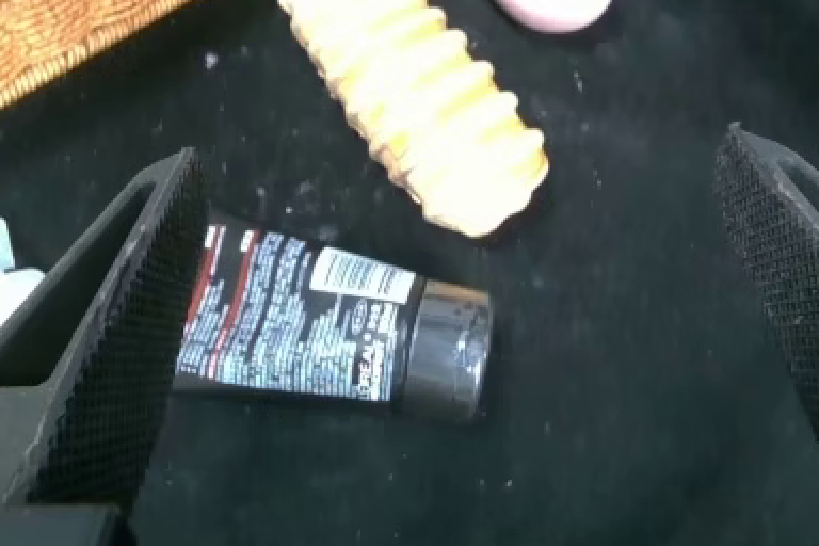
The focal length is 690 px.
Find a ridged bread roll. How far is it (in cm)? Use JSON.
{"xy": [444, 131], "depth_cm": 27.9}
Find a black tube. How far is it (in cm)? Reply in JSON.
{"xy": [316, 323], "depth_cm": 24.2}
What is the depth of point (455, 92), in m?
0.284
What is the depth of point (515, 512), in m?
0.264
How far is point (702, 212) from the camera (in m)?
0.332
